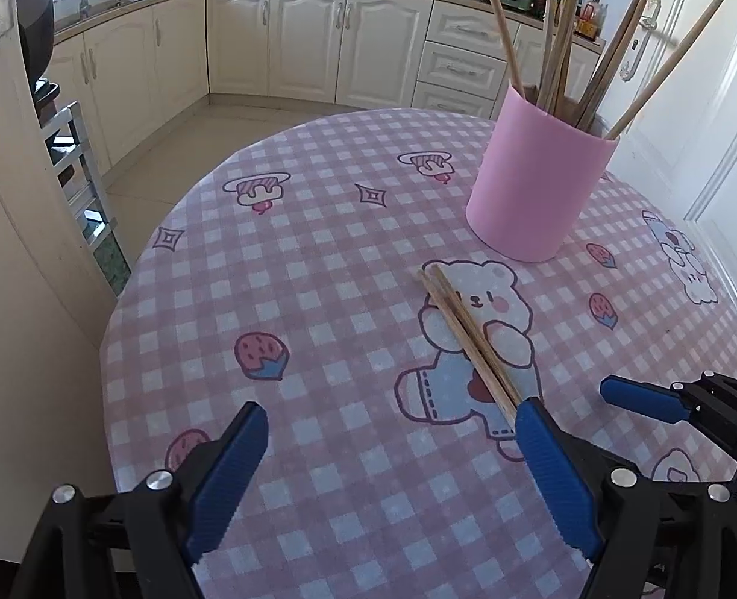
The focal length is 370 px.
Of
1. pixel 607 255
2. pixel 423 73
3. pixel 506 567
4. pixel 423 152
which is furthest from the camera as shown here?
pixel 423 73

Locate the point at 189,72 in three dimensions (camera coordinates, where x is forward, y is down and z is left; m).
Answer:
(1.557, -1.215, 0.980)

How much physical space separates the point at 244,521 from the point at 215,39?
2.229 metres

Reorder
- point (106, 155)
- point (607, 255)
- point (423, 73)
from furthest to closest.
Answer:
1. point (423, 73)
2. point (106, 155)
3. point (607, 255)

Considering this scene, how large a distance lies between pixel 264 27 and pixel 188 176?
0.895m

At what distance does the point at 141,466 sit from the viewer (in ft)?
0.455

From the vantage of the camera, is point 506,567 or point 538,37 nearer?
point 506,567

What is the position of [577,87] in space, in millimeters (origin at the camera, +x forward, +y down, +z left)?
(1362, -1024, -979)

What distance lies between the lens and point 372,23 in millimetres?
1402

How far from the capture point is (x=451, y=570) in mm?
127

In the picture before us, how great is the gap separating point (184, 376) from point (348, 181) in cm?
19.1

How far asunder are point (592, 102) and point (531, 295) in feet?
0.491

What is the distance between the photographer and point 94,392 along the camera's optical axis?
0.262 meters

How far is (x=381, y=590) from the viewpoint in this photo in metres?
0.121

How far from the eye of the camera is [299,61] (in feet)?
5.328

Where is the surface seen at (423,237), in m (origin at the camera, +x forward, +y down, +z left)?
(0.252, -0.043, -0.037)

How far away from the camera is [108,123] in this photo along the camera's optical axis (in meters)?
1.167

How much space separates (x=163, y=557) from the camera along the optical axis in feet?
0.162

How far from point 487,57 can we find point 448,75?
21.2 centimetres

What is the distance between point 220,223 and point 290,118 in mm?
1808

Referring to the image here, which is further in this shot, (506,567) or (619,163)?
(619,163)

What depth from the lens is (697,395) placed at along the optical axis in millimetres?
133

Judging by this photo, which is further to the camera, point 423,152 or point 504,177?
point 423,152
